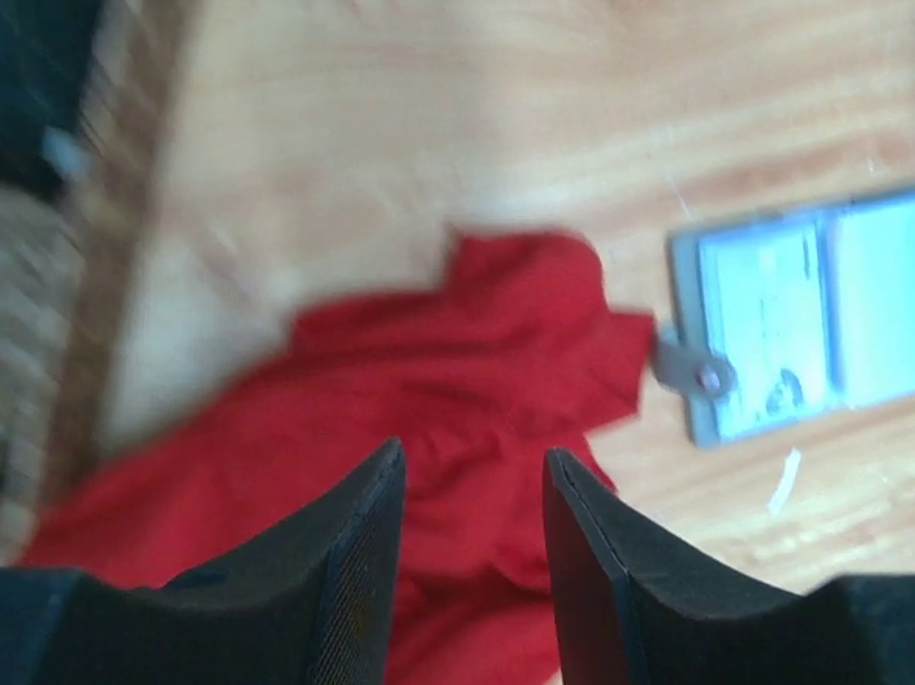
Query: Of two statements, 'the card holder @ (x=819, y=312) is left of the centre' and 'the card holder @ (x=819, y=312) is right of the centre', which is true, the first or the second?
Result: the second
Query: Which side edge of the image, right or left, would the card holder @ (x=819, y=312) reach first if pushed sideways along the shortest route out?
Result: right
